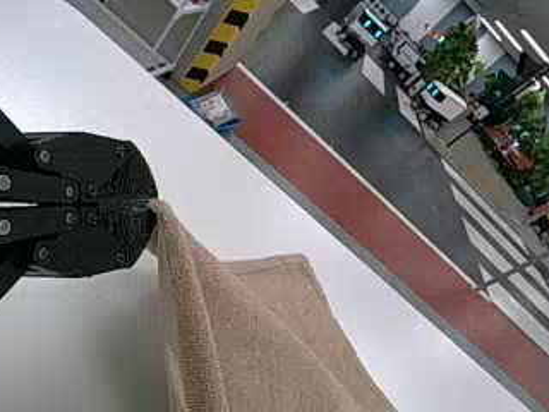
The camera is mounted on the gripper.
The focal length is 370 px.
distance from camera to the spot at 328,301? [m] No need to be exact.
The camera is 0.41 m from the spot at 328,301.

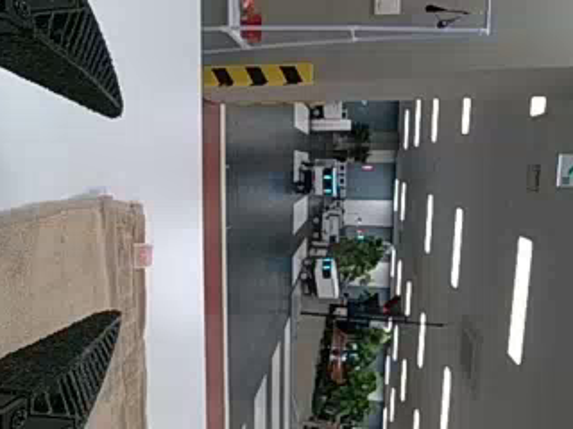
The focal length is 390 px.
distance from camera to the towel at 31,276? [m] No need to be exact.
The camera is 0.27 m from the towel at 31,276.

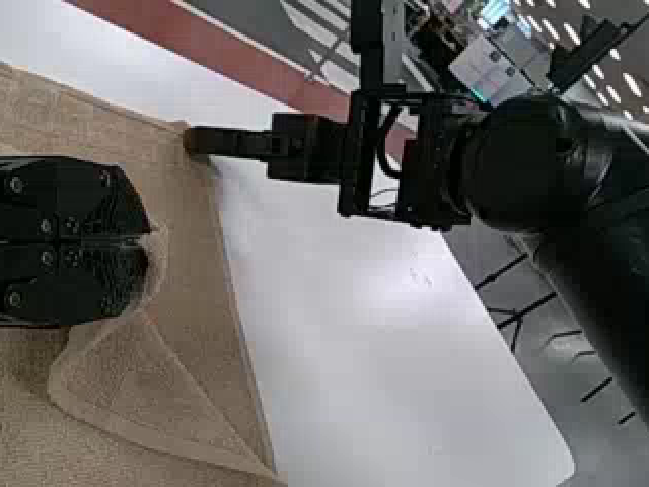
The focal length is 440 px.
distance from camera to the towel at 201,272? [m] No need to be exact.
The camera is 0.35 m from the towel at 201,272.

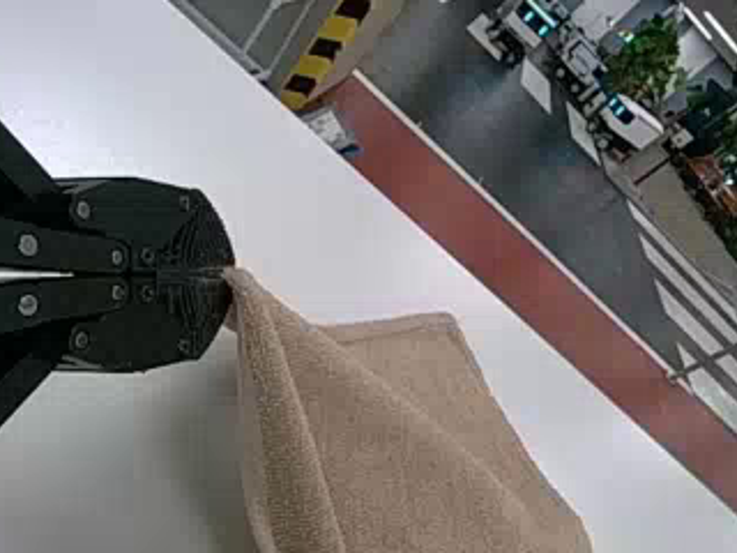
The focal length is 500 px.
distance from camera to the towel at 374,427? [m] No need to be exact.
The camera is 0.30 m from the towel at 374,427.

